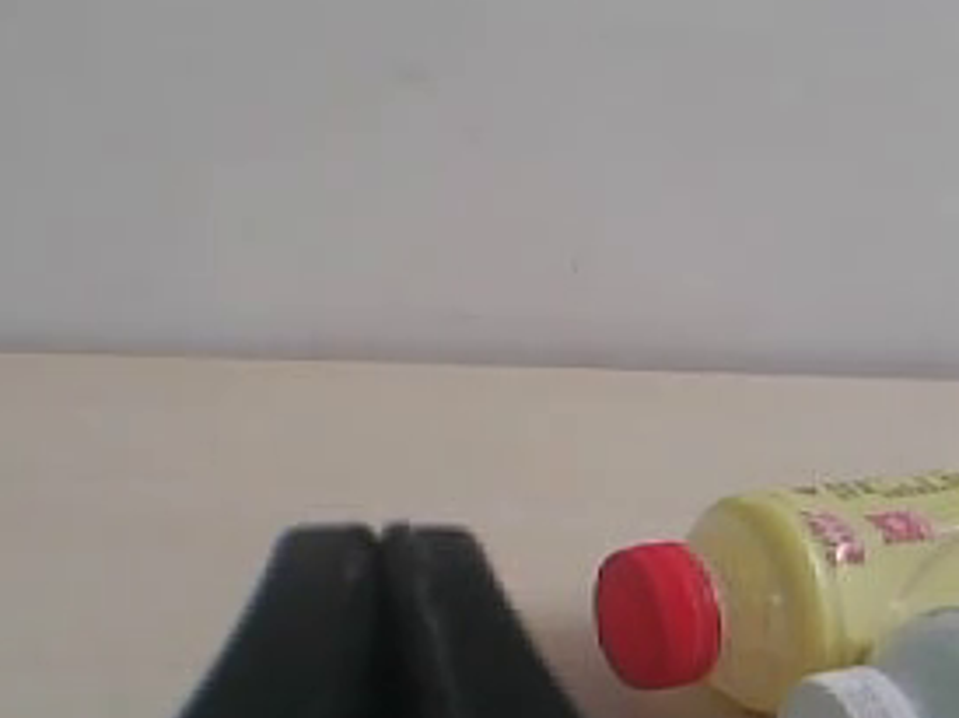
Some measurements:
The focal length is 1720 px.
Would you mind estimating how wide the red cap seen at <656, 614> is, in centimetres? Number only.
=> 3.8
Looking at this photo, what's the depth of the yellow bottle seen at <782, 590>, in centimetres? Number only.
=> 48.9
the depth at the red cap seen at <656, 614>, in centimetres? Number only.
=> 49.1
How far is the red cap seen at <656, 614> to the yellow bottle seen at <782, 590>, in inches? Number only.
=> 1.4
